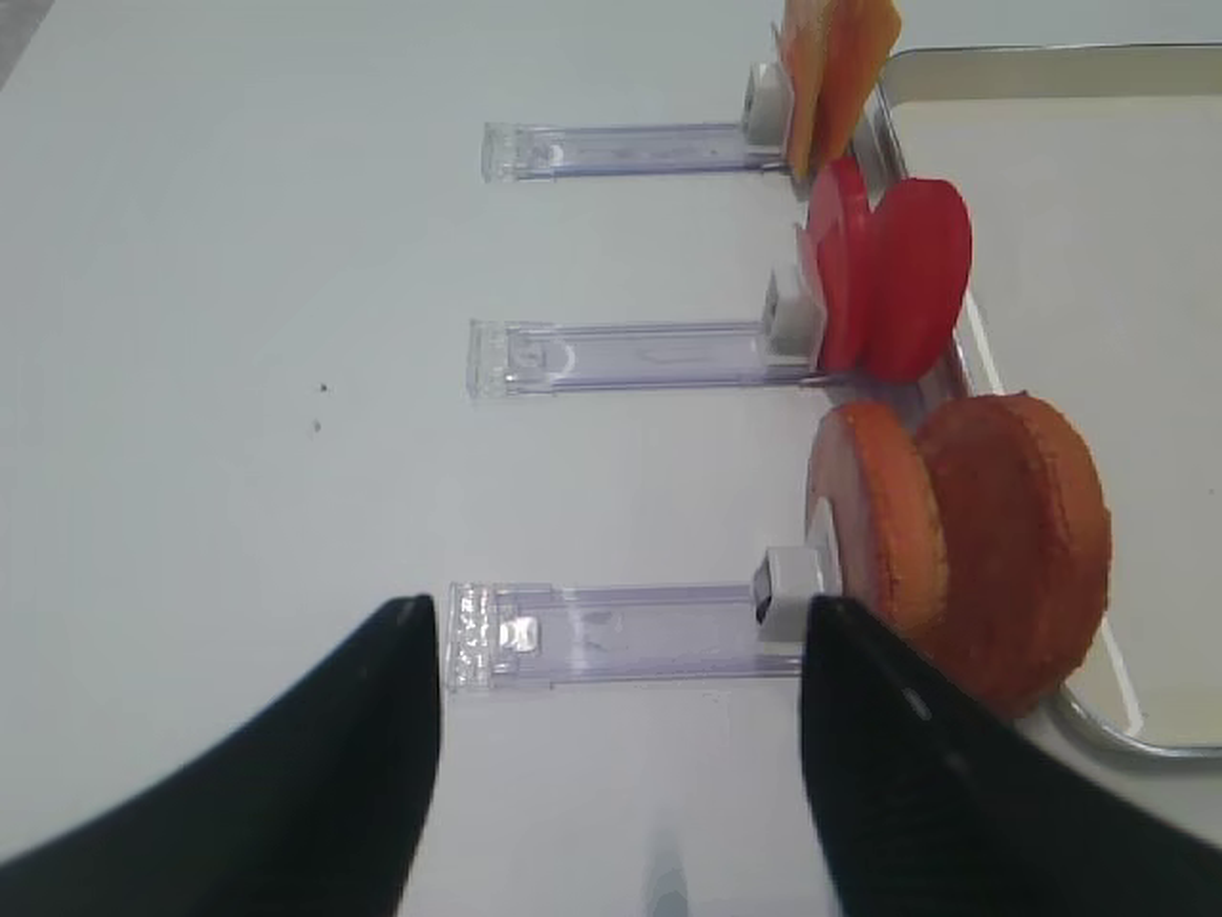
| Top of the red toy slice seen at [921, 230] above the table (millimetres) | 82 |
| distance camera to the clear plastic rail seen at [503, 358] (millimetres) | 405 |
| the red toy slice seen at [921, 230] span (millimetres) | 74 |
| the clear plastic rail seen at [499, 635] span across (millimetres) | 34 |
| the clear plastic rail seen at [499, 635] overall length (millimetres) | 109 |
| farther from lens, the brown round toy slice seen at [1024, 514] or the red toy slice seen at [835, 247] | red toy slice |
